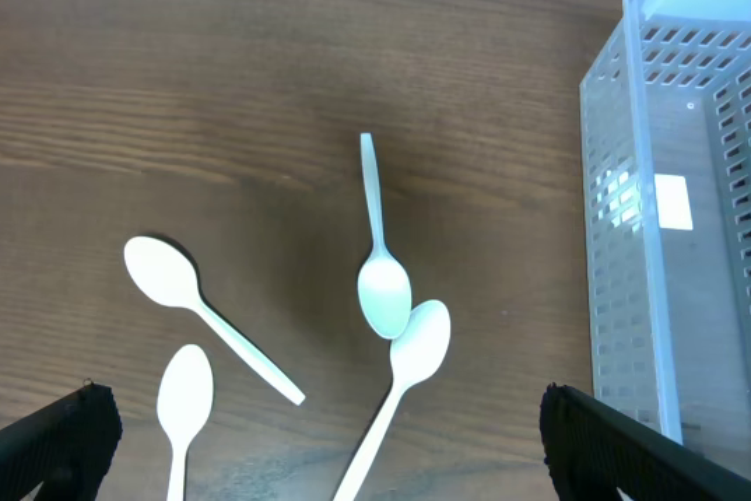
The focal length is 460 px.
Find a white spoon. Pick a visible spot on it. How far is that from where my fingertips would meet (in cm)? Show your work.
Where the fingertips would meet: at (319, 411), depth ≈ 9.5 cm
White spoon: at (188, 382), depth ≈ 31.2 cm
Forward = object depth - fingertip depth = 31.2 - 9.5 = 21.7 cm
Right of the fingertips ≈ -9.3 cm
Down from the fingertips ≈ 5.8 cm
Distance = √(forward² + right² + down²) = √(21.7² + (-9.3)² + 5.8²) = 24.3 cm
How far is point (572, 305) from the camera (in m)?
0.326
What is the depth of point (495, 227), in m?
0.345
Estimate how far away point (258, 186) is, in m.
0.358
